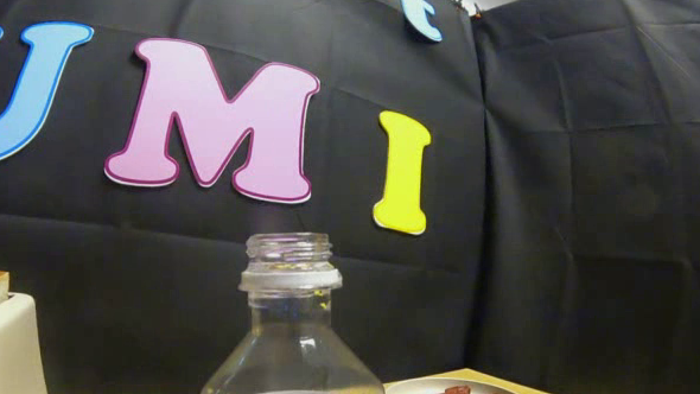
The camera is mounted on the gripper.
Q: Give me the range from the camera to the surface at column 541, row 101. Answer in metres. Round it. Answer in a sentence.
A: From the viewpoint of this photo, the surface at column 541, row 101 is 1.10 metres away.
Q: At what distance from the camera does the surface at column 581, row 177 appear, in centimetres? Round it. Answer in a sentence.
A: The z-distance from the camera to the surface at column 581, row 177 is 95 centimetres.
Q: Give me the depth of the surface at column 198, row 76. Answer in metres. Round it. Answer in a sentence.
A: From where the picture was taken, the surface at column 198, row 76 is about 0.59 metres away.
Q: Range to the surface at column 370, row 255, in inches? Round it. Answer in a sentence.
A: The distance from the camera to the surface at column 370, row 255 is 30 inches.
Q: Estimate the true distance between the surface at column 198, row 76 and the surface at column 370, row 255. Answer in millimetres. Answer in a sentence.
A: The real-world distance between the surface at column 198, row 76 and the surface at column 370, row 255 is approximately 496 millimetres.
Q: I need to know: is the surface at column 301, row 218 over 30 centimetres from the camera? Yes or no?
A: Yes.
